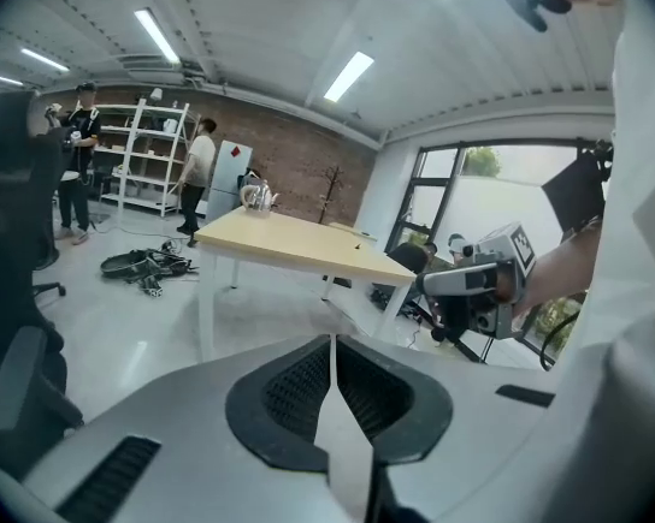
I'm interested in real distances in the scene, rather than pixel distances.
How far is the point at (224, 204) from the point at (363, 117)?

9.4ft.

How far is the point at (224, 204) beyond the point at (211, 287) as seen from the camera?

6.5ft.

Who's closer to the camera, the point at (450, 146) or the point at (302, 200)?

The point at (450, 146).

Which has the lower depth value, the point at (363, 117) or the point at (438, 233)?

The point at (438, 233).

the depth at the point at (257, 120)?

8.5ft.

